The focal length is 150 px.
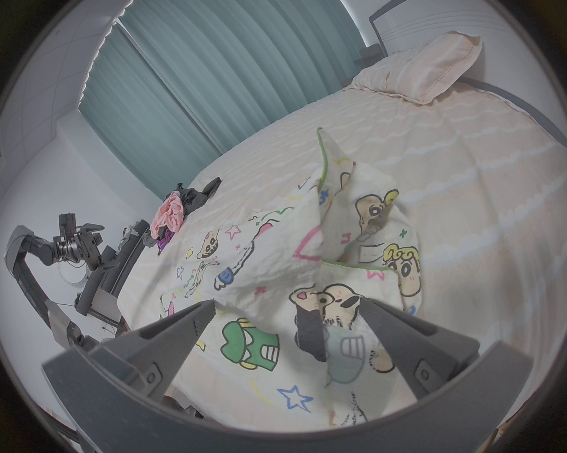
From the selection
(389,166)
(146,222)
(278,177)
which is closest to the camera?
(389,166)

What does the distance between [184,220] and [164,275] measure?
0.905 feet

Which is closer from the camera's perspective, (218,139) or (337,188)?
(337,188)

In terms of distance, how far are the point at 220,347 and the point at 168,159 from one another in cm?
233.8

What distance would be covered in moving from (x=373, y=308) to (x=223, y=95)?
1.766m

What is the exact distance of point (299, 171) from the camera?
0.292 metres

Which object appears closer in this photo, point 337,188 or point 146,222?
point 337,188

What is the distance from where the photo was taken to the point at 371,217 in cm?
11.8

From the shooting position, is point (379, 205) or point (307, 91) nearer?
point (379, 205)

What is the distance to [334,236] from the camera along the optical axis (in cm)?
11.0

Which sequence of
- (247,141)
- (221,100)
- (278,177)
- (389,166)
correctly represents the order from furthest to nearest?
(221,100), (247,141), (278,177), (389,166)

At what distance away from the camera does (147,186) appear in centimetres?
194.6

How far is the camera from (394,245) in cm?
10.8

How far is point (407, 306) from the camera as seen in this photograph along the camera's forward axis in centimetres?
8.0

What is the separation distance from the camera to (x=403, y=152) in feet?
0.576

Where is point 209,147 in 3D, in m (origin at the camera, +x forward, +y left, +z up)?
(1.511, 0.842, 0.909)

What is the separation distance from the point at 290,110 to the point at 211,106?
78.8 cm

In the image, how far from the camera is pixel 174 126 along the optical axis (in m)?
1.304

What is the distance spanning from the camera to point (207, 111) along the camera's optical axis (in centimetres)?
121.4

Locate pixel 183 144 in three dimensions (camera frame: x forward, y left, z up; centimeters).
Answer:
(148.1, 118.6, 98.0)

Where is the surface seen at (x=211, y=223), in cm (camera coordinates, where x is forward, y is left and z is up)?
(36.2, 18.0, 0.9)

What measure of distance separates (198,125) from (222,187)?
141.7 cm

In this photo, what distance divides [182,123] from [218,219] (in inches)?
68.67
